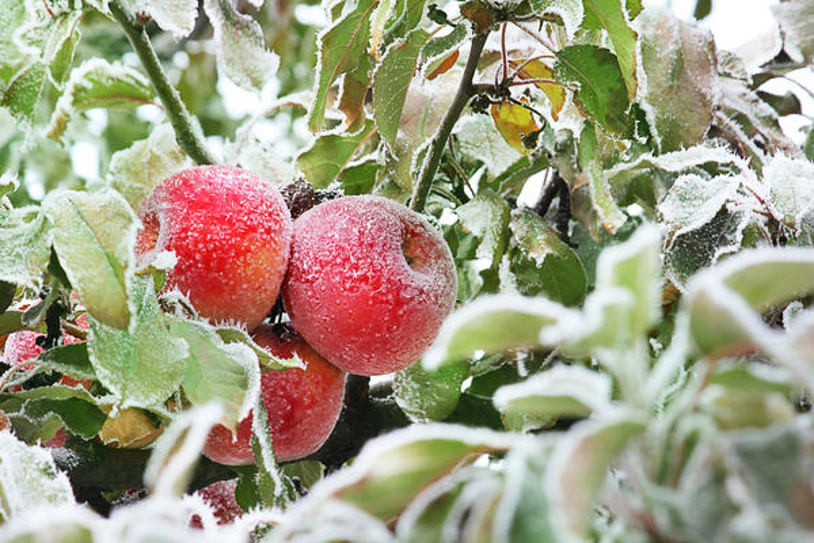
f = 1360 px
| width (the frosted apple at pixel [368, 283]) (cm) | 7 |
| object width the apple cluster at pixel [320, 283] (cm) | 13 |
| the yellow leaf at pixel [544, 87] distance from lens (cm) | 61 |
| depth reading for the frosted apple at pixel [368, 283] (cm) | 56 |
